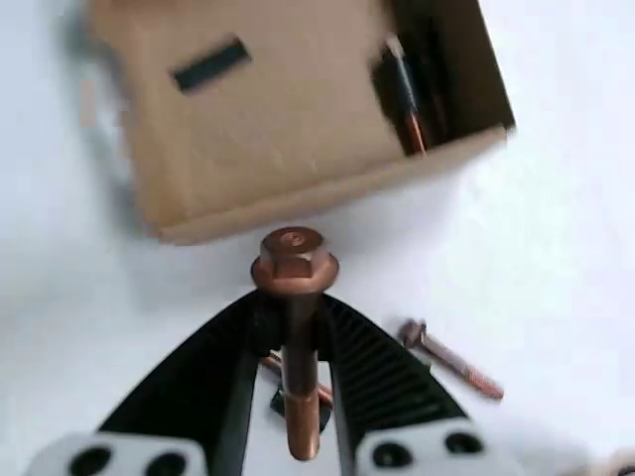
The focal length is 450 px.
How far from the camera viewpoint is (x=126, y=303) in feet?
0.96

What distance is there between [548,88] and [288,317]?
0.989 feet

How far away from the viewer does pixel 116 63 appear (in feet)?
1.04

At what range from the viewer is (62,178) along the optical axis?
1.000 feet

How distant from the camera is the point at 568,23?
334mm

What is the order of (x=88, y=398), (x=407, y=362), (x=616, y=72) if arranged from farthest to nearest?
1. (x=616, y=72)
2. (x=88, y=398)
3. (x=407, y=362)

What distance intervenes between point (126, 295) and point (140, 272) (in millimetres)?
17

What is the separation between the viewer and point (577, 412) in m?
0.30

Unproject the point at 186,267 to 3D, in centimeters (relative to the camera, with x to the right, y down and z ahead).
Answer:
(-8.8, 2.0, 29.8)

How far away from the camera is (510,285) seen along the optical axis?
1.006ft

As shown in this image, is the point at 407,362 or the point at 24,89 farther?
the point at 24,89

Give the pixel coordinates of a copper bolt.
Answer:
(295, 260)

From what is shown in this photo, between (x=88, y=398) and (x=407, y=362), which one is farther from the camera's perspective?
(x=88, y=398)

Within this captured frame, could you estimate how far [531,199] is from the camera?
0.32 meters

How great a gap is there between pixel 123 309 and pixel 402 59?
10.11 inches

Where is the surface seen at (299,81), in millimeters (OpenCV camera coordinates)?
(-13, -111, 320)

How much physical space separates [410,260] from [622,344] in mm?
155

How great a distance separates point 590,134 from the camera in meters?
0.32
